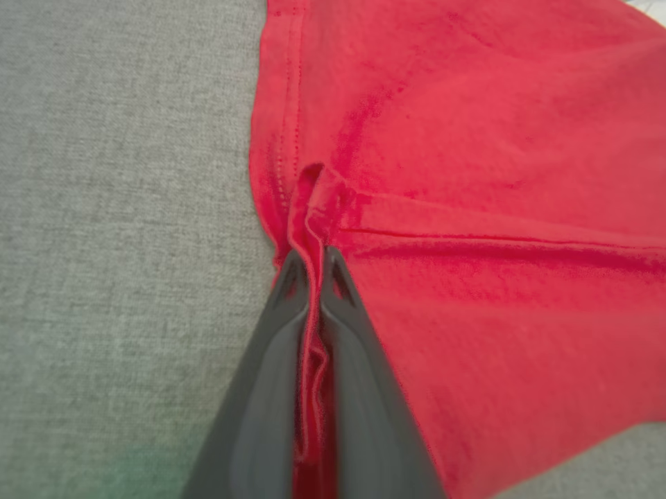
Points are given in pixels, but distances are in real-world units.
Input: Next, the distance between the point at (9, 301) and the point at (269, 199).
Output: 0.072 m
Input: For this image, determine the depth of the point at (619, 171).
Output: 0.149 m
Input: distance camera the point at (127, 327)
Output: 0.081 m
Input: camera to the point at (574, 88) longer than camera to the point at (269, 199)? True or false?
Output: true
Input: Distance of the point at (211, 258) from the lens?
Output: 0.093 m
